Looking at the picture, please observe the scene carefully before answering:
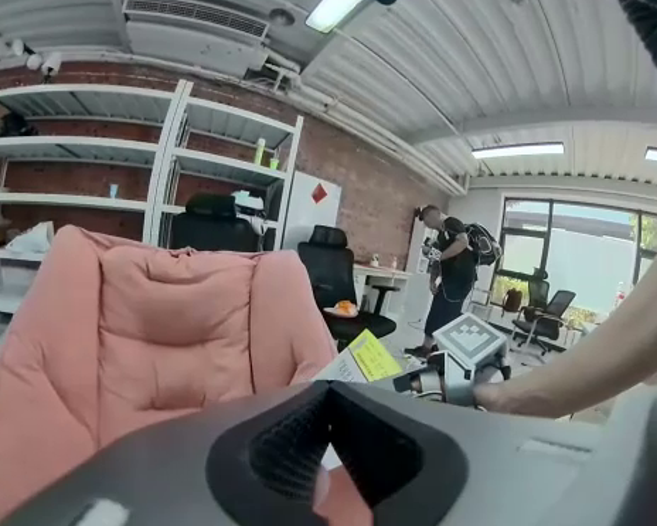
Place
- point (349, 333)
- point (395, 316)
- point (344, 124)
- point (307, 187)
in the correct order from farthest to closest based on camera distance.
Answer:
point (395, 316) > point (344, 124) > point (307, 187) > point (349, 333)

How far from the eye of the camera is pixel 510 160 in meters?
2.73

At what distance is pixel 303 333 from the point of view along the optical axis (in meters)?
0.45

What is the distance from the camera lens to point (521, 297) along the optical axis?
2.97 m

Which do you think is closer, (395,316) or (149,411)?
(149,411)

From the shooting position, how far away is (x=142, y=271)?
14.94 inches

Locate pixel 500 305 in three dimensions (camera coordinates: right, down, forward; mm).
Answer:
(3254, 762, 3363)

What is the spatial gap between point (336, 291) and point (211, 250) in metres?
0.94

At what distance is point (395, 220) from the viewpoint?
11.217 ft

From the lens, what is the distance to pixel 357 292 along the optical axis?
2.47 metres

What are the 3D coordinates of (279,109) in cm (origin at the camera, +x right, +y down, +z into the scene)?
(-56.0, -179.2, 218.8)

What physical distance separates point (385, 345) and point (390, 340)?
0.16 meters

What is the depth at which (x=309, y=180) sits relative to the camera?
6.149 ft

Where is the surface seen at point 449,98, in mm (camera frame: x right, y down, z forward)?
(1385, -1911, 1954)

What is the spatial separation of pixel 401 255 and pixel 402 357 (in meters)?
2.13

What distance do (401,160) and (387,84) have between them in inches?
52.35

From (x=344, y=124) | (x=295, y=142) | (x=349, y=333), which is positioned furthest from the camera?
(x=344, y=124)

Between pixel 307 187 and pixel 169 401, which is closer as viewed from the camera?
pixel 169 401

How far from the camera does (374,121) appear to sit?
9.307 ft

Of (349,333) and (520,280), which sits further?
(520,280)

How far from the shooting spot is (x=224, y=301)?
1.534ft

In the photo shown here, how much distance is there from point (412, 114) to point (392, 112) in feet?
0.87

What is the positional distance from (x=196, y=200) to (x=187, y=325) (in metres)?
1.11
